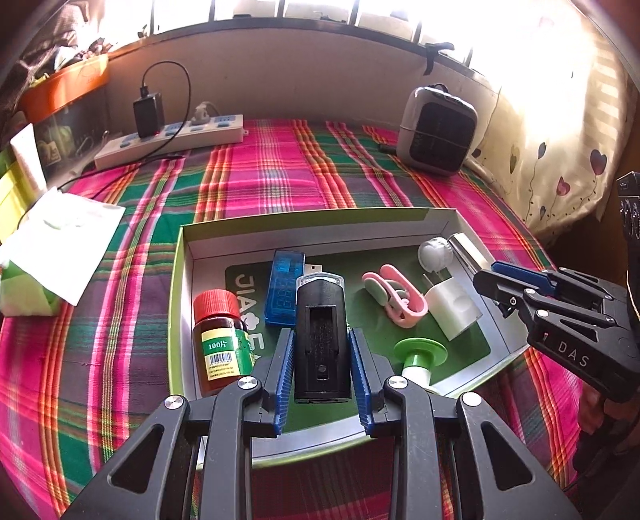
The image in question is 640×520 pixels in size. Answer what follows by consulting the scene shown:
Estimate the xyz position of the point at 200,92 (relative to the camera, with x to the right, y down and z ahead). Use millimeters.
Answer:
(-241, -364, 358)

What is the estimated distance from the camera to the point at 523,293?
0.113 m

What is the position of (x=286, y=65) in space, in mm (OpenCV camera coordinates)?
(-64, -399, 351)

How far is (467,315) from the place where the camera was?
0.498 ft

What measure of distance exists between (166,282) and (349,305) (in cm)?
13.6

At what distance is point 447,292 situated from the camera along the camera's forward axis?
0.532 ft

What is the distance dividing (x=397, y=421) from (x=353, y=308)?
0.106 metres

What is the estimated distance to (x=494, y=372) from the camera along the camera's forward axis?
0.113 meters

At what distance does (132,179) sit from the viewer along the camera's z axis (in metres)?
0.237

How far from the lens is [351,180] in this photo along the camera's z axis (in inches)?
11.04

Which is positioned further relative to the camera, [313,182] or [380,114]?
[380,114]

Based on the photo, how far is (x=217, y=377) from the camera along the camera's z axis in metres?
0.097

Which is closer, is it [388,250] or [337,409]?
[337,409]

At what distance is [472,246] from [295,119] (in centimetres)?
43.7

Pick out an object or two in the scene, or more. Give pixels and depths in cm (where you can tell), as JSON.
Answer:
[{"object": "grey fan", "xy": [436, 128], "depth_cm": 28.2}, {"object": "patterned curtain", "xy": [561, 160]}, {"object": "pink clip", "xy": [397, 296], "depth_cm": 15.7}, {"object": "clear cap", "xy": [435, 255]}, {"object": "blue USB tester", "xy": [281, 287], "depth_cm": 15.1}, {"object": "shallow green-edged box", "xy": [321, 226], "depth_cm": 18.3}]

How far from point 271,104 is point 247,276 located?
42.1cm

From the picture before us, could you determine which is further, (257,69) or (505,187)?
(505,187)

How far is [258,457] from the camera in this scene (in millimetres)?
100
